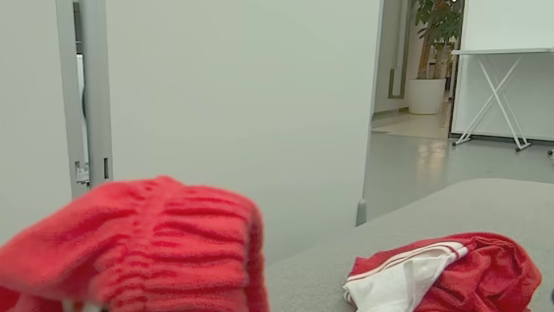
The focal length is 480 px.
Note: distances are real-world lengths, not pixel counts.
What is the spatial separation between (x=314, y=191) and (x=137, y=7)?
686 mm

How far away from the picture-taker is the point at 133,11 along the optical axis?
72.9 centimetres

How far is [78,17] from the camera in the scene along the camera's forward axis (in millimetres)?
663

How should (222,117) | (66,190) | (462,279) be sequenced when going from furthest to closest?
(222,117) > (66,190) > (462,279)

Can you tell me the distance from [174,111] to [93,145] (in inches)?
6.72

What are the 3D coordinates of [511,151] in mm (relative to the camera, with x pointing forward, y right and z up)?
(3604, 1497, 15)

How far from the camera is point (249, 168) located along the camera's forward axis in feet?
3.369

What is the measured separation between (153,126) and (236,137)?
8.60 inches

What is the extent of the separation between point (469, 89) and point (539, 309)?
3.434 m

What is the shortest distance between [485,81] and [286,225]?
2953 millimetres

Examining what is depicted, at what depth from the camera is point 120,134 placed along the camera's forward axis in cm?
74.0

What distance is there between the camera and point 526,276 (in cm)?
47.2

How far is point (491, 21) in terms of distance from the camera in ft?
12.056

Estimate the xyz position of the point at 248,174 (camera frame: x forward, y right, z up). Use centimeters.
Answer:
(102.5, -6.0, -4.0)

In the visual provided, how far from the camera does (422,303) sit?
49.1 cm

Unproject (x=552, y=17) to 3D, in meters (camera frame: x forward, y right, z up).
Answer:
(3.447, 1.633, 0.826)

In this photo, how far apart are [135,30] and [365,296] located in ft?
1.663

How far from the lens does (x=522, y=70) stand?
357.1 cm

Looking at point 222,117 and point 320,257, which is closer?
point 320,257

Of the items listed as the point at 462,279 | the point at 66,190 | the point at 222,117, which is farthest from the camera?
the point at 222,117

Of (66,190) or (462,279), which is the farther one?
(66,190)

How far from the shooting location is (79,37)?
67.0 cm
